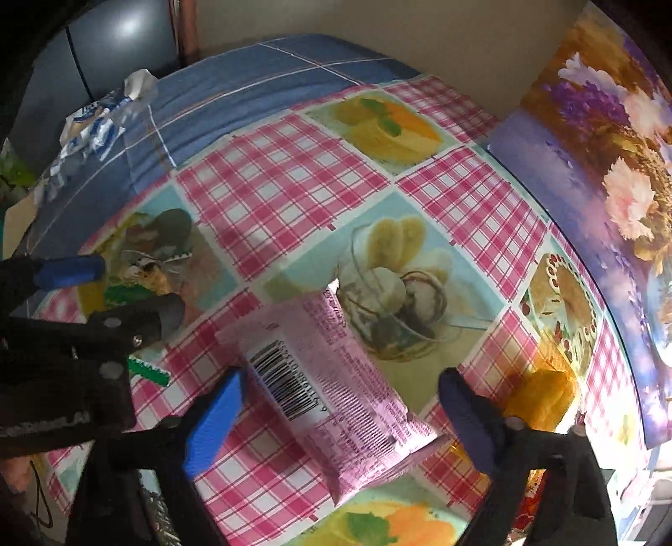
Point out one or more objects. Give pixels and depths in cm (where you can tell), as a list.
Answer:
- cookie packet [143, 273]: 11.5 cm
- orange packet [542, 391]: 10.8 cm
- red wrapper [529, 504]

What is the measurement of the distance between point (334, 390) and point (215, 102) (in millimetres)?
304

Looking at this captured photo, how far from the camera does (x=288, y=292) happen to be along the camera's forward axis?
14.4 centimetres

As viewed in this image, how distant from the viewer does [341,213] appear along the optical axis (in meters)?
0.165

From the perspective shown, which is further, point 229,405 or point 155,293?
point 155,293

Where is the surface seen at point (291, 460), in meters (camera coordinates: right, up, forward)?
(-0.026, -0.088, 0.115)

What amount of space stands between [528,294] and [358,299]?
0.139m

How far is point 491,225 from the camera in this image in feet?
0.592

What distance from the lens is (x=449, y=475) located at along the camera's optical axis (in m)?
0.119

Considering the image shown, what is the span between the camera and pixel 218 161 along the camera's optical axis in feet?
0.560

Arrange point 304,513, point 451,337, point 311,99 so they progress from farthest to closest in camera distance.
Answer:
point 311,99 > point 451,337 > point 304,513

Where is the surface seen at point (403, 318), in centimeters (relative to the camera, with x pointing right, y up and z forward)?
(3.7, -1.3, 14.7)

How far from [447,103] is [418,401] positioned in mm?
344

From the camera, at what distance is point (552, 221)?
0.200 m

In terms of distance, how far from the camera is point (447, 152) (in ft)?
0.666

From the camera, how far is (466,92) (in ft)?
0.834

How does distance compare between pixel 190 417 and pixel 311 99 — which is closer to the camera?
pixel 190 417
